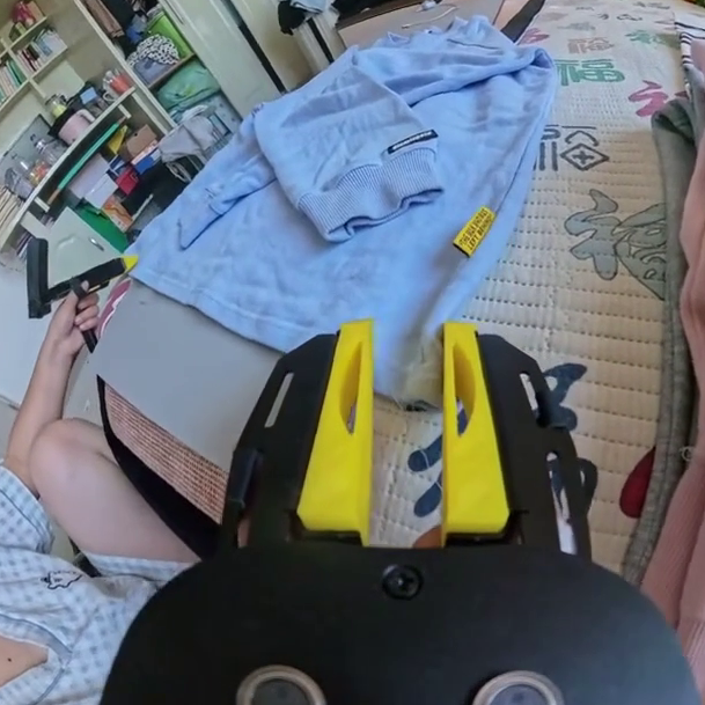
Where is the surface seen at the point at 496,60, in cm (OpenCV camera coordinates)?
(19.0, -42.3, 32.4)

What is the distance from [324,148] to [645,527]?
1.676 ft

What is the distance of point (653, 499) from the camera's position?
118 millimetres

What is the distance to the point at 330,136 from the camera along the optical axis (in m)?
0.411

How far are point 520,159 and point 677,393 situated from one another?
0.245m

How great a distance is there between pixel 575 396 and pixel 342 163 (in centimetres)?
35.3

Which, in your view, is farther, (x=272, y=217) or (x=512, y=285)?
(x=272, y=217)

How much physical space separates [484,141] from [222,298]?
1.076 ft

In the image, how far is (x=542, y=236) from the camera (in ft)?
0.719

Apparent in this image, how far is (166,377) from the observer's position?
0.343 meters

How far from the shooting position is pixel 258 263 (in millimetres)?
345

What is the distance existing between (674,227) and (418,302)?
208 millimetres

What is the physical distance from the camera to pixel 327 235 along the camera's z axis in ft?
0.941

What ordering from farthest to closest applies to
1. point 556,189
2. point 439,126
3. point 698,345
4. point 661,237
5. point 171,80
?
point 171,80 → point 439,126 → point 556,189 → point 661,237 → point 698,345

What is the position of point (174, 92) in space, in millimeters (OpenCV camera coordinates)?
(-1510, -1979, 1899)

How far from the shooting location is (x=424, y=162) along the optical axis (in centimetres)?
28.5

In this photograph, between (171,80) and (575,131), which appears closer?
(575,131)

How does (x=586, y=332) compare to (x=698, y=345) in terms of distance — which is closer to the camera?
(x=698, y=345)

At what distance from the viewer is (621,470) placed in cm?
13.7

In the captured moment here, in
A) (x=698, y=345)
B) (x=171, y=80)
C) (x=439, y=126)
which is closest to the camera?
(x=698, y=345)

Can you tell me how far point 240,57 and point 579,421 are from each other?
338.2 centimetres

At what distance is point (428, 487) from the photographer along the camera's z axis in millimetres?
187

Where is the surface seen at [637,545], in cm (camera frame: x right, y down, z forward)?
(14.8, 11.0, 11.5)
